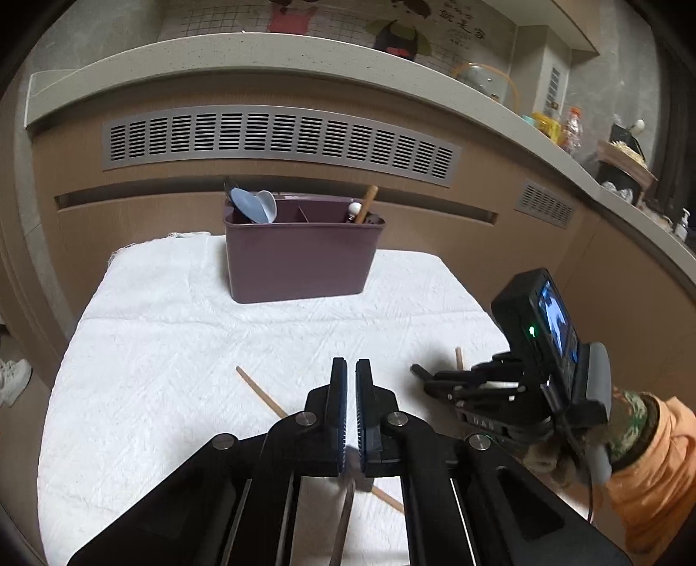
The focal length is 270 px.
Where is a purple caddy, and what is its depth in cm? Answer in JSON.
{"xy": [300, 266], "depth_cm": 30.1}
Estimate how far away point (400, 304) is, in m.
0.364
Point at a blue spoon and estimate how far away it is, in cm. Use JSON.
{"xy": [255, 205], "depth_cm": 28.6}
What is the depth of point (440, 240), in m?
0.499
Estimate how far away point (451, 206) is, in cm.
46.6
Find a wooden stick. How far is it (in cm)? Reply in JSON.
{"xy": [368, 203], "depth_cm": 33.3}
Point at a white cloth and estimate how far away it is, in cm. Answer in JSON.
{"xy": [174, 348], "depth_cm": 22.7}
